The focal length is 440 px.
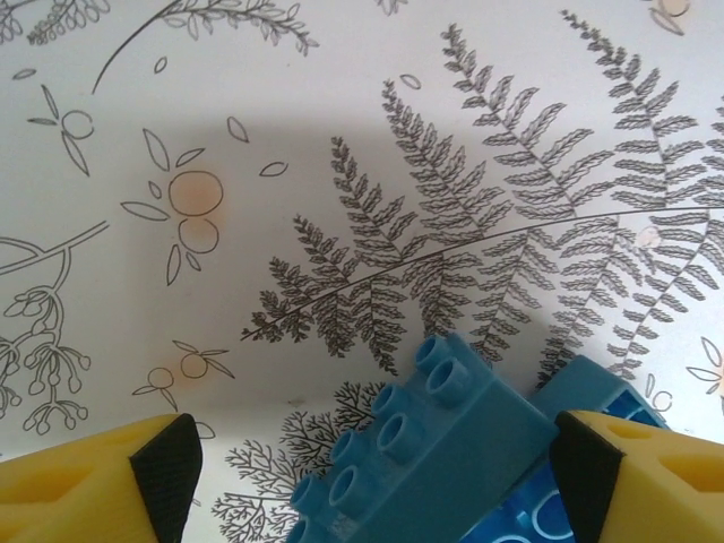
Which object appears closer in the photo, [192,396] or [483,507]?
[483,507]

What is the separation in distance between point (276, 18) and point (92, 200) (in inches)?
2.40

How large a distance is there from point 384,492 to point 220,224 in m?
0.072

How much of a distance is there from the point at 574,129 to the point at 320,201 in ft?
0.217

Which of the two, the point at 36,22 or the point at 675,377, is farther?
the point at 675,377

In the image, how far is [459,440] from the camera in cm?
9.0

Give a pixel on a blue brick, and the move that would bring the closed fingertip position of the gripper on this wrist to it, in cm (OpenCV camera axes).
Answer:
(453, 453), offset (1.6, 0.3, -0.4)

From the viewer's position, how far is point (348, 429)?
118 millimetres

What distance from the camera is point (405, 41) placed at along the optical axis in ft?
0.341

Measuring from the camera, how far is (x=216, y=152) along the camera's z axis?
104mm

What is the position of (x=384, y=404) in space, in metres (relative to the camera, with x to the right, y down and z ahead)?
(0.004, 0.033, 0.109)

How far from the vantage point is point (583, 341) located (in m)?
0.119

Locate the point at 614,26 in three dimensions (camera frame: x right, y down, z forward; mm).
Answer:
(61, -60, 107)

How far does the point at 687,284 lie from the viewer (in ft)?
0.390

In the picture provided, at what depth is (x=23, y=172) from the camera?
0.102 m

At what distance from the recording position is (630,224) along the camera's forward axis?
0.115m
